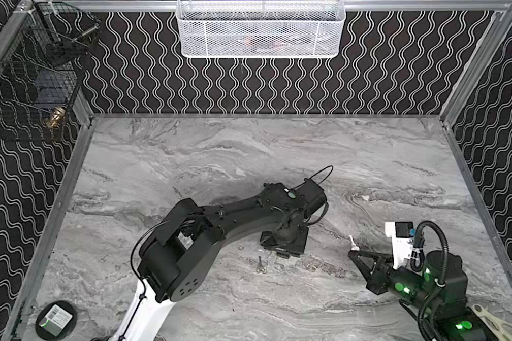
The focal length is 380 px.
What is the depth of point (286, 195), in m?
0.71
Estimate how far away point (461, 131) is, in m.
1.20
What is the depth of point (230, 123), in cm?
121.8
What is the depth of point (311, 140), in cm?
117.4
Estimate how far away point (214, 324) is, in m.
0.83
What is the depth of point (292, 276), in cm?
90.2
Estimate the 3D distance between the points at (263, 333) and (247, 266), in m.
0.16
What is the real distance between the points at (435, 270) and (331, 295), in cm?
29.9
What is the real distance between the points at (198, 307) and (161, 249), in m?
0.36
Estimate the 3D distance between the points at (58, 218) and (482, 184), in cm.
119.8
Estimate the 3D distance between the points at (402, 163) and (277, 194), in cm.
57.6
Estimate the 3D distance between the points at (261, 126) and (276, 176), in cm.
20.2
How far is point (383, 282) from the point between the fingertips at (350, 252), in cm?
10.7
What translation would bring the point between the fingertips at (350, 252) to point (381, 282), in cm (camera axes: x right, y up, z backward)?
3.3, -3.3, 9.8
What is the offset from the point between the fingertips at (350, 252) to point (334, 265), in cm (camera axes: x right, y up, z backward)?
-1.0, -5.9, -10.6
